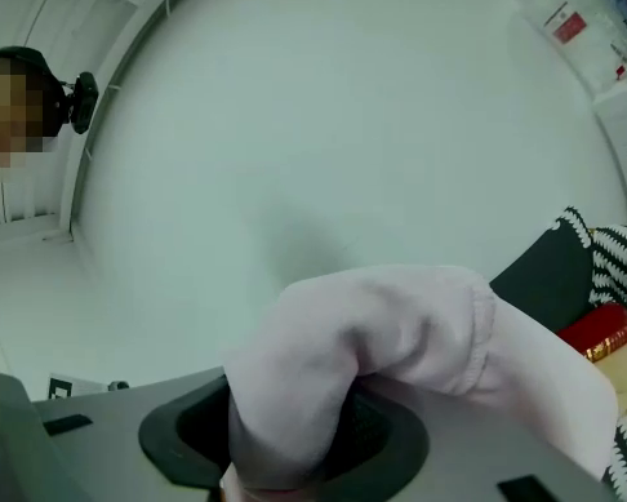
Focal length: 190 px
Give me the depth of the surface at (338, 110). Use mm.

552 mm

Tell me how far into the scene the surface at (369, 187) sits, measured from the camera. Use mm.

576 mm

How far apart are the surface at (225, 323) and the surface at (212, 266) in real space, point to point? Use mm.

269 mm

The surface at (330, 163) and the surface at (107, 296): distance? Use mm.

1931 mm

